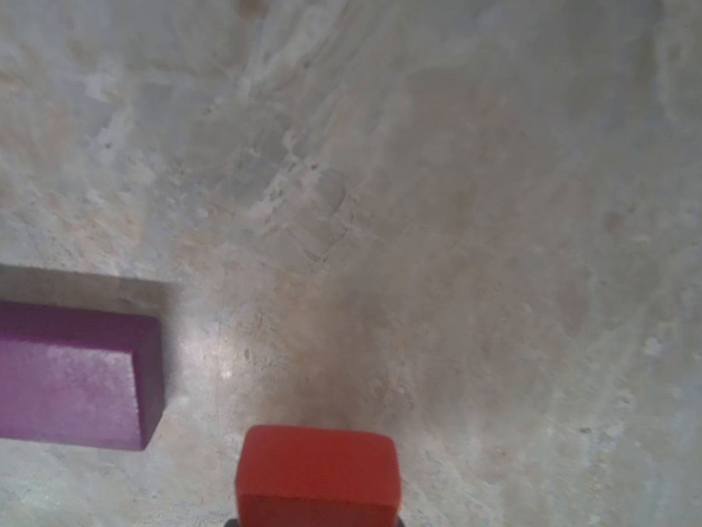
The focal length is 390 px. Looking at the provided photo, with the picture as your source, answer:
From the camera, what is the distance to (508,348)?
10.8cm

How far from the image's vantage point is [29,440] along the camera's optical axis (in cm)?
8.8

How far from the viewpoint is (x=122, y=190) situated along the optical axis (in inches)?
3.46

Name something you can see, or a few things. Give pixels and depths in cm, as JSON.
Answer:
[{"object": "red block", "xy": [315, 485], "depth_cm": 7.6}, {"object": "purple rectangle", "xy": [14, 372], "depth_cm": 8.2}]

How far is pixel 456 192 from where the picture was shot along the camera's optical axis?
9.5 cm

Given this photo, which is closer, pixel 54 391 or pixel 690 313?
pixel 54 391

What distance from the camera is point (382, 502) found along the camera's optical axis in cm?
7.6

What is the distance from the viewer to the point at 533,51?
0.288 ft

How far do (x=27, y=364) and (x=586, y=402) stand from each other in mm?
146

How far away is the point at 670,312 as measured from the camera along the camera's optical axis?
0.109 metres

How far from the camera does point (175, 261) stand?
0.307 ft

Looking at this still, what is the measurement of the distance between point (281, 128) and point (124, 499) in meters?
0.117

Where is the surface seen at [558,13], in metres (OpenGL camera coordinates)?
(0.039, 0.044, -0.086)

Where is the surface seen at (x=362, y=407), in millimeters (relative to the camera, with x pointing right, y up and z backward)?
(3, -39, -111)

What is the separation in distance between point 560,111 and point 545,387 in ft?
0.218

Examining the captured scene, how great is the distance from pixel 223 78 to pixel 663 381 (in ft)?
0.440

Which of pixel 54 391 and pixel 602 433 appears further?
pixel 602 433
